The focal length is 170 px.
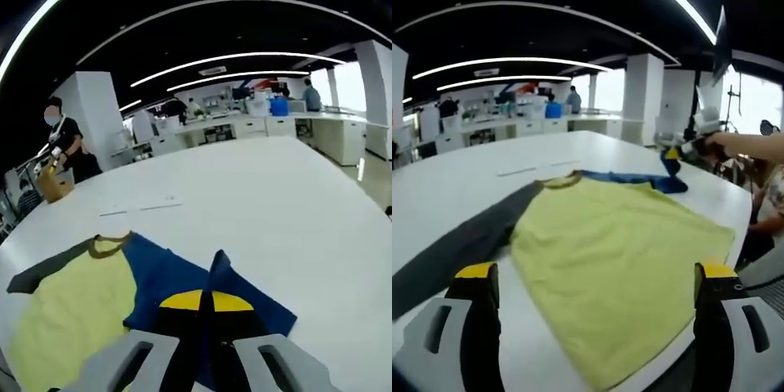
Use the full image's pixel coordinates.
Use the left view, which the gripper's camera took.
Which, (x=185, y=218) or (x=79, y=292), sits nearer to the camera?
(x=79, y=292)

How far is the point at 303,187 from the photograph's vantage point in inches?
13.73

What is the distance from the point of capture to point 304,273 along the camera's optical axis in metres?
0.18

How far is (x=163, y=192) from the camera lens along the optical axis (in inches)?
20.39

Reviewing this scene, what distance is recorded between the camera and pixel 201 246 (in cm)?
28.0

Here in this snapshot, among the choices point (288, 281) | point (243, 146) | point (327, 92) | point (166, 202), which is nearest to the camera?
point (288, 281)

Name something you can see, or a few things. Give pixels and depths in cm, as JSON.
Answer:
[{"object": "blue sleeve", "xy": [179, 273], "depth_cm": 23.0}, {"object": "standing person", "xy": [64, 143], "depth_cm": 118.1}, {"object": "brown bag", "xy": [56, 186], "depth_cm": 96.1}]

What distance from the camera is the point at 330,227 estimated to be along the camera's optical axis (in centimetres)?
22.5

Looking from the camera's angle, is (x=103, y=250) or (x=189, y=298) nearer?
(x=189, y=298)

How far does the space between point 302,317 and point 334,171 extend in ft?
1.41

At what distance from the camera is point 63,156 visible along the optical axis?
120.9 cm

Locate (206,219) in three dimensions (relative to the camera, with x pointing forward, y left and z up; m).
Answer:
(0.343, -0.022, -0.047)

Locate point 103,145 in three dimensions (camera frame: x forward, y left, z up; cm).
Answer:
(254.4, 154.3, 87.0)

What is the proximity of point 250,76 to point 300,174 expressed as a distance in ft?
21.18

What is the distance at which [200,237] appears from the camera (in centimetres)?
29.8

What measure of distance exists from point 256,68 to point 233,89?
128.4 centimetres

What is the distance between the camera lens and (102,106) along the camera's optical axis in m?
2.51

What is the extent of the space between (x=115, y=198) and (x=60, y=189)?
0.80 m
